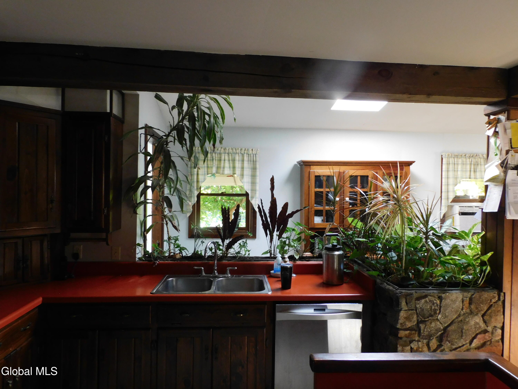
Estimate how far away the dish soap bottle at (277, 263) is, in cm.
302.4
